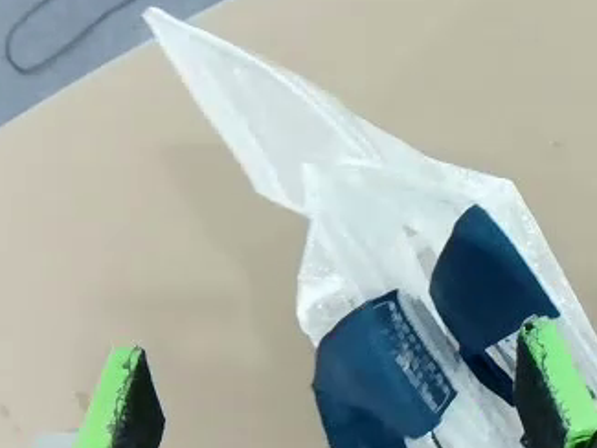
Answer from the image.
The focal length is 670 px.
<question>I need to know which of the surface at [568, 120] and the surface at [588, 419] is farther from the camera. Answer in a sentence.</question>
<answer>In this photo, of the surface at [568, 120] and the surface at [588, 419], the more distant one is the surface at [568, 120].</answer>
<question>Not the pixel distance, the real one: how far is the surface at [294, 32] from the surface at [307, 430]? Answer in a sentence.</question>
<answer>The Euclidean distance from the surface at [294, 32] to the surface at [307, 430] measures 260 millimetres.</answer>
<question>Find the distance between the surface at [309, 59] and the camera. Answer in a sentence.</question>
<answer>From the viewpoint of this photo, the surface at [309, 59] is 435 millimetres away.</answer>
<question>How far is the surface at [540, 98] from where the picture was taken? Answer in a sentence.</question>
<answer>The depth of the surface at [540, 98] is 429 millimetres.</answer>
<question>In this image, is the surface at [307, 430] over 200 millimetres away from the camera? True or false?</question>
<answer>true</answer>
